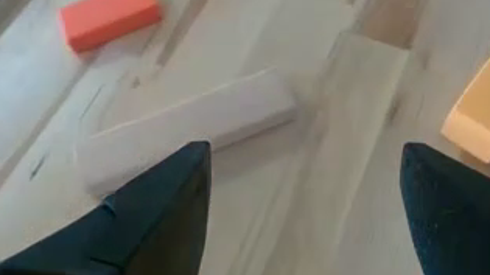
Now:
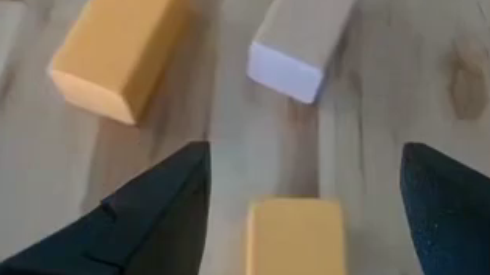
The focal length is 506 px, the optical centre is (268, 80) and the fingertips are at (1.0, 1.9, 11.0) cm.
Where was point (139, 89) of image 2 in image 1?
out of view
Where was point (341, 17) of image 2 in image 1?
out of view
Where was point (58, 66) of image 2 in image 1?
[459, 109]
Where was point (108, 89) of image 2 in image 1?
out of view
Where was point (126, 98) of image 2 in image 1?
out of view
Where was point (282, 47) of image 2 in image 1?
out of view
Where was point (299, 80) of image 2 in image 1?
out of view
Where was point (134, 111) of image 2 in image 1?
out of view
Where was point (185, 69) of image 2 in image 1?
out of view
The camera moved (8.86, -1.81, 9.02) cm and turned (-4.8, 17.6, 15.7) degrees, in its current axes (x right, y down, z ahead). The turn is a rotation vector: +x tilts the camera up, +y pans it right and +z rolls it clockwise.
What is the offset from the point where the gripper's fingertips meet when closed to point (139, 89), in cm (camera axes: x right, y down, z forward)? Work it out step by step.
Match in image 1: out of view, so can't triangulate
Depth: about 19.0 cm
Right of the camera = (x - centre x) * depth / focal length = (139 - 268) * 19.0 / 506 = -4.8 cm
Down from the camera = (y - centre y) * depth / focal length = (89 - 80) * 19.0 / 506 = 0.3 cm
From the fingertips = (right, down, depth) - fingertips = (-4.8, 0.3, 19.0) - (1.0, 1.9, 11.0) = (-5.8, -1.6, 8.0) cm
If I closed now, would that point be between the fingertips? no
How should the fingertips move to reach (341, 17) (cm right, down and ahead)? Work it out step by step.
Match in image 1: out of view, so can't triangulate
Depth: about 19.8 cm
Right of the camera = (x - centre x) * depth / focal length = (341 - 268) * 19.8 / 506 = 2.9 cm
Down from the camera = (y - centre y) * depth / focal length = (17 - 80) * 19.8 / 506 = -2.5 cm
From the fingertips = (right, down, depth) - fingertips = (2.9, -2.5, 19.8) - (1.0, 1.9, 11.0) = (1.9, -4.4, 8.8) cm
If I closed now, would that point be between the fingertips? no
